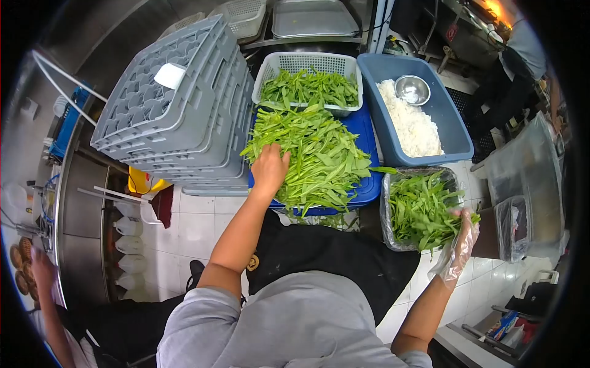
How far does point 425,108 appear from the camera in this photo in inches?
25.83

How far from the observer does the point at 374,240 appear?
0.601m

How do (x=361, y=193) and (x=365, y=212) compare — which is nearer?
(x=361, y=193)

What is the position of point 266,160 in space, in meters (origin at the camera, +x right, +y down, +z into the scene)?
(-0.051, -0.058, 0.416)

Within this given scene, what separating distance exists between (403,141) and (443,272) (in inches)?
19.81

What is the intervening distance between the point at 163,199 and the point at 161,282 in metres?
0.636

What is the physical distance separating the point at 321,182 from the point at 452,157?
18.07 inches

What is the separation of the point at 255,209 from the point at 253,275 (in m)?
0.231

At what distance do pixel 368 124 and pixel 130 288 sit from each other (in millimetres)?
1753

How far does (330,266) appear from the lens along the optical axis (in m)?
0.470

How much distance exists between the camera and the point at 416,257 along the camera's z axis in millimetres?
517

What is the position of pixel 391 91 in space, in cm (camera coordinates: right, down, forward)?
(45.5, -42.6, 67.4)

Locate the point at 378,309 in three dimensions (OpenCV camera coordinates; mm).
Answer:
(238, 327, 384)

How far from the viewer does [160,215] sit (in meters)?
1.087

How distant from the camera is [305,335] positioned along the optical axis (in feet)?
0.659

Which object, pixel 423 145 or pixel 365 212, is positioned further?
pixel 365 212

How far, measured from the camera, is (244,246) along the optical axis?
363 millimetres

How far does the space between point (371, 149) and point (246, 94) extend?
1.793 feet

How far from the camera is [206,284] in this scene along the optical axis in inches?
11.52

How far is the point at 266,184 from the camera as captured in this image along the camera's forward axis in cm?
40.6
